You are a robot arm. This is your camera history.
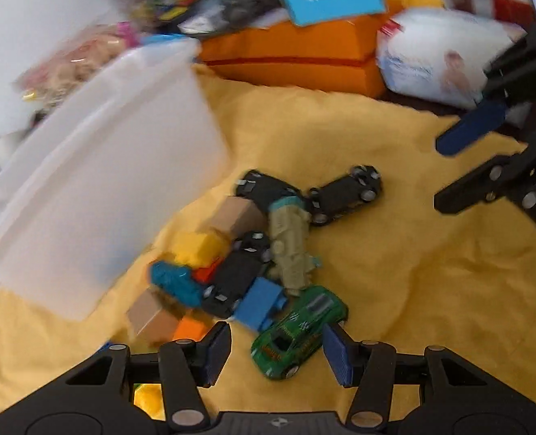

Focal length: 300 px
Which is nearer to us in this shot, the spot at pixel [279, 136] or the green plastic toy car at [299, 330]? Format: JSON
{"value": "green plastic toy car at [299, 330]"}
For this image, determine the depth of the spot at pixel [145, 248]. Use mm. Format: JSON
{"value_mm": 267}
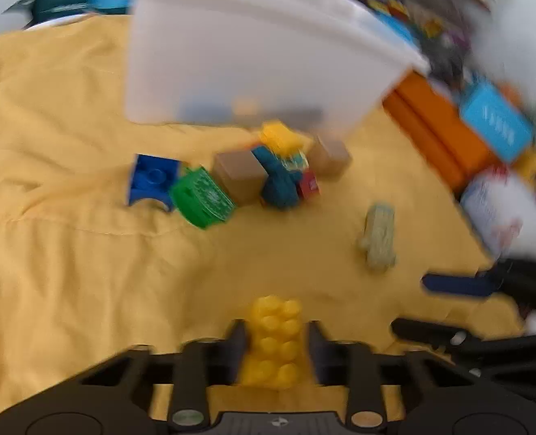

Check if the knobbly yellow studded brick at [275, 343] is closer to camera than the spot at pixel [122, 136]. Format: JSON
{"value": true}
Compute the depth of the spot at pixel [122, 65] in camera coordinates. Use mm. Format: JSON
{"value_mm": 261}
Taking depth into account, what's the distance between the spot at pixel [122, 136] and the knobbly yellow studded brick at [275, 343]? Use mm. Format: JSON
{"value_mm": 191}
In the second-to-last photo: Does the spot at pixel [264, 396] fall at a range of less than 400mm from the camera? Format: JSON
{"value": true}
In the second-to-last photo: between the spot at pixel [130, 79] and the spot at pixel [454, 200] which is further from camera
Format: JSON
{"value": "spot at pixel [130, 79]"}
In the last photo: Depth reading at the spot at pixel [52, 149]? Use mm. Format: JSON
{"value_mm": 181}
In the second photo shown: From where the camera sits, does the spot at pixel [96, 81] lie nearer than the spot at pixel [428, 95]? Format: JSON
{"value": true}
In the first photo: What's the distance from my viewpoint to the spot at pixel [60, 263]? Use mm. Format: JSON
{"value_mm": 209}
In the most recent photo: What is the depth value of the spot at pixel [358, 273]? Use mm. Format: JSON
{"value_mm": 203}
